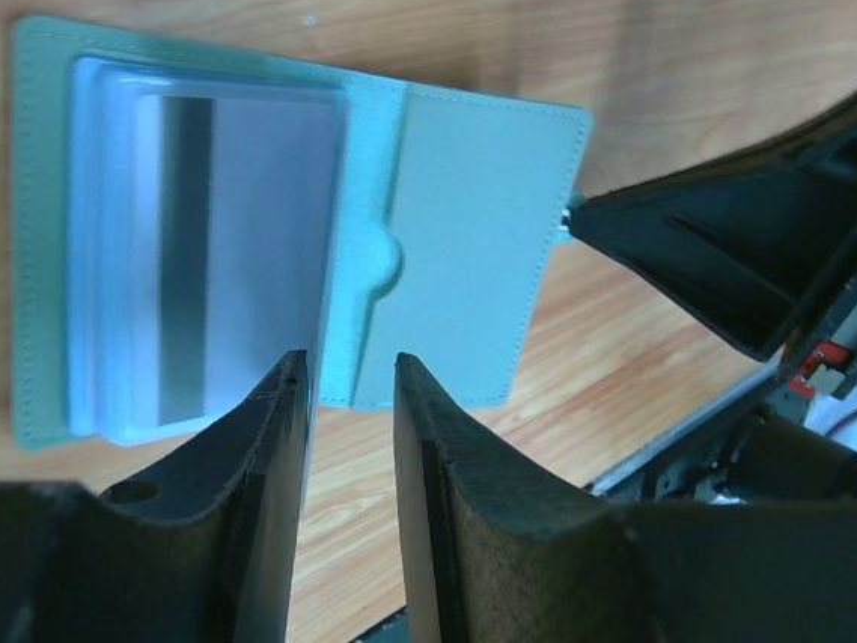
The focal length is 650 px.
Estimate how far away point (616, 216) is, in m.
0.228
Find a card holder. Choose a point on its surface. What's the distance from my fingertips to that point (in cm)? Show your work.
Where the fingertips would meet: pixel (348, 364), depth ≈ 14.9 cm
Card holder: pixel (274, 205), depth ≈ 17.0 cm
Ahead = object depth - fingertip depth = 17.0 - 14.9 = 2.1 cm
Right of the fingertips ≈ -2.0 cm
Down from the fingertips ≈ -3.9 cm
Total distance = √(ahead² + right² + down²) = √(2.1² + (-2.0)² + (-3.9)²) = 4.9 cm
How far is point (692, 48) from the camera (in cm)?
27.2
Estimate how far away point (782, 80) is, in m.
0.323
